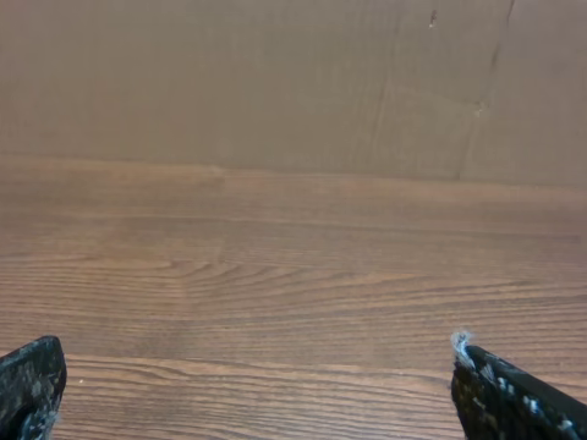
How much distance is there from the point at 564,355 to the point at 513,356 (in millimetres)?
46

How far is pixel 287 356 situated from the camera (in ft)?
1.010

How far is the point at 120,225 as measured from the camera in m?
0.444

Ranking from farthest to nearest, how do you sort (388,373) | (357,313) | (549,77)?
(549,77) > (357,313) > (388,373)

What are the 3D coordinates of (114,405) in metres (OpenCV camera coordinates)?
(-0.120, 0.124, 0.257)

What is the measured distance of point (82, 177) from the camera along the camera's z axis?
1.777 feet

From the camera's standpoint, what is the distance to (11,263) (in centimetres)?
36.9

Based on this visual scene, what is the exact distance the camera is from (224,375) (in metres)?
0.286

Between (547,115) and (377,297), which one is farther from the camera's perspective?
(547,115)

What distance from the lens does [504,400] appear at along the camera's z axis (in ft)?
0.264

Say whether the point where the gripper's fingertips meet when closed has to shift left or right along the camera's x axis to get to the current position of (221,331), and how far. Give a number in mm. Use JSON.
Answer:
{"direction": "left", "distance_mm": 51}

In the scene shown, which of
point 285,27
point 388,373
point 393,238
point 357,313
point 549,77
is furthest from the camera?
point 549,77

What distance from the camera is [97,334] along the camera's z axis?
30.6 cm

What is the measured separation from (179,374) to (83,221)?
0.253 metres

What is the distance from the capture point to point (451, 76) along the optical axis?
57.5cm

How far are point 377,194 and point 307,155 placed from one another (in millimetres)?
124

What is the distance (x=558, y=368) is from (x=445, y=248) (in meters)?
0.167

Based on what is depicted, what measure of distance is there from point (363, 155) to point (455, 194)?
0.145m

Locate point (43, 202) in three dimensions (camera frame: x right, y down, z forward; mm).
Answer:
(-314, -22, 476)

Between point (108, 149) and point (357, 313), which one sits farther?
point (108, 149)

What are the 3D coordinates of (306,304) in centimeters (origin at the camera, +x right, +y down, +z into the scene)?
(1.1, 7.7, 36.0)

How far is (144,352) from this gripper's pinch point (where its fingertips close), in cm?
23.7

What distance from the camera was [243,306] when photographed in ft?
1.149

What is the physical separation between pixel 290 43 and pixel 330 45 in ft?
0.181

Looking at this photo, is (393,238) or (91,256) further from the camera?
(393,238)

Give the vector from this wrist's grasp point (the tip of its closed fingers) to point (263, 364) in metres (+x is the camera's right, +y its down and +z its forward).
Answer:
(-0.015, 0.075, 0.204)

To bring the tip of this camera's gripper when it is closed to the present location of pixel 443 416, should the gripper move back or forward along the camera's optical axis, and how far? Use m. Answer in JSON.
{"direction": "forward", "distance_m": 0.182}
